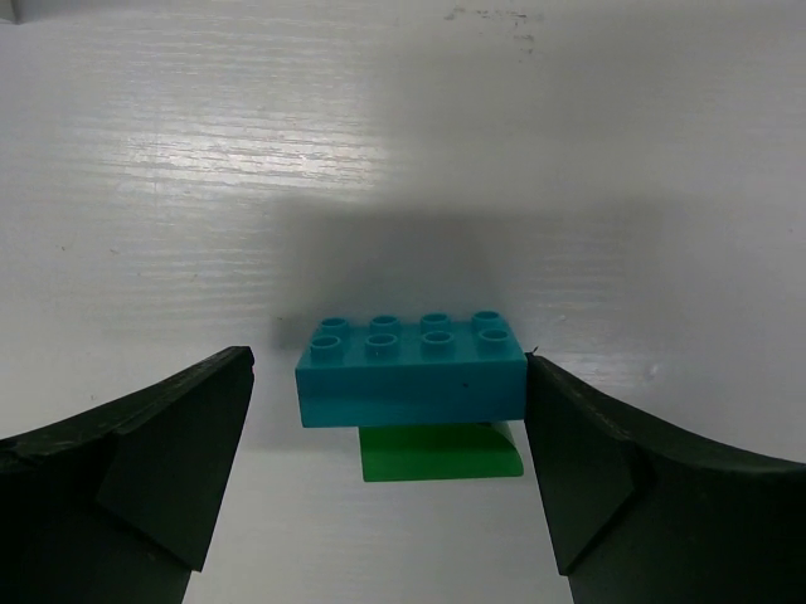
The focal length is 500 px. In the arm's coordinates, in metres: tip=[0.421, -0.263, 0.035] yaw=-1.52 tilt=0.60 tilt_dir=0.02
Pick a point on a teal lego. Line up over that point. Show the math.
Teal lego: pixel (435, 370)
Going straight down, the gripper lands at: (382, 361)
Gap right in the picture ≈ 0.014 m
Gap up in the picture ≈ 0.004 m
Picture right, in the arm's axes = (cos(yaw), sin(yaw)) = (cos(-1.52), sin(-1.52)) = (0.051, -0.999)
Picture up, in the arm's axes = (-sin(yaw), cos(yaw)) = (0.999, 0.051)
Move = gap right × picture right + gap up × picture up = 0.014 × (0.051, -0.999) + 0.004 × (0.999, 0.051) = (0.005, -0.014) m
New position = tip + move = (0.421, -0.263) + (0.005, -0.014) = (0.426, -0.277) m
Distance to move = √(0.005² + (-0.014)²) = 0.015 m
Lined up to begin with (within 0.02 m)? 0.015 < 0.02, so yes
